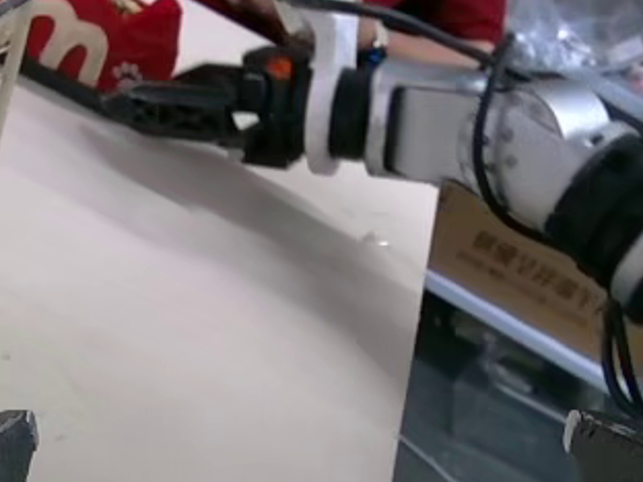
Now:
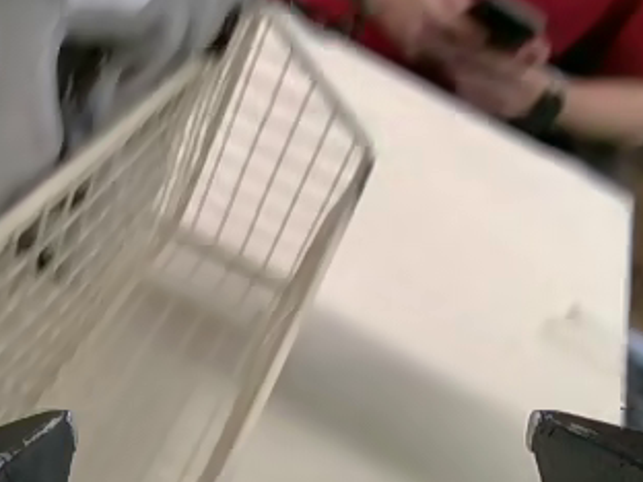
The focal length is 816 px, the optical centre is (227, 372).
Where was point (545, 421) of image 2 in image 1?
on the gripper
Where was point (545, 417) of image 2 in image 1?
on the gripper
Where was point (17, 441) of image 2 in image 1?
on the gripper
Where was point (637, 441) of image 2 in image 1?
on the gripper
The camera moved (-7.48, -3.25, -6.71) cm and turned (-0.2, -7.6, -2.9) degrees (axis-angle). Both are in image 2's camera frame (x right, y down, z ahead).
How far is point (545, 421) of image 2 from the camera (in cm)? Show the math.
Same point in image 1: it moves with the camera, so can't triangulate
Estimated depth ≈ 10.5 cm
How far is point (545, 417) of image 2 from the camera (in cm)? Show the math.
Same point in image 1: it moves with the camera, so can't triangulate
Estimated depth ≈ 10.5 cm
